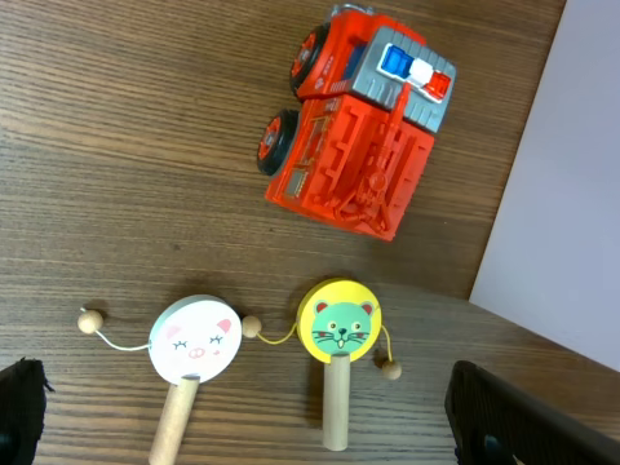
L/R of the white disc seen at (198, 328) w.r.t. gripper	Left.
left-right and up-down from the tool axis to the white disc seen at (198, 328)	3 centimeters left, 7 centimeters down.
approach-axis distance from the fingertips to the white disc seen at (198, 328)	10 centimeters.
